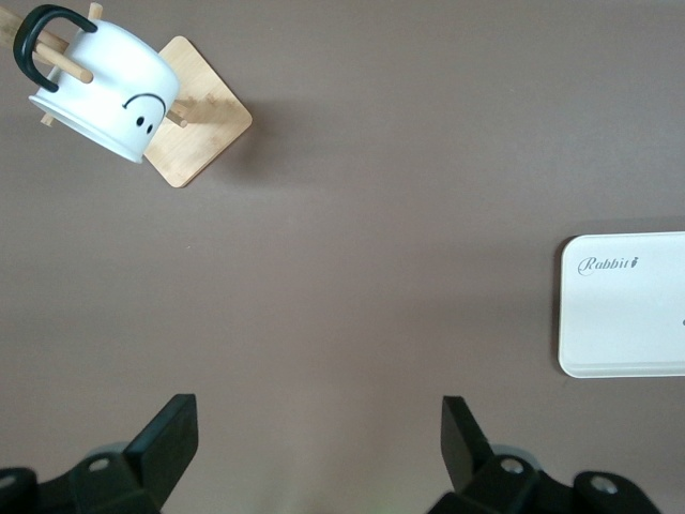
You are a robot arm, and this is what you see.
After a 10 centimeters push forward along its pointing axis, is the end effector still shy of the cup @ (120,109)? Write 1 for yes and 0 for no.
1
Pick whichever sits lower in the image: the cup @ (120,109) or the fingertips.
the fingertips
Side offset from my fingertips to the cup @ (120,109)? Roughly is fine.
0.18 meters to the left
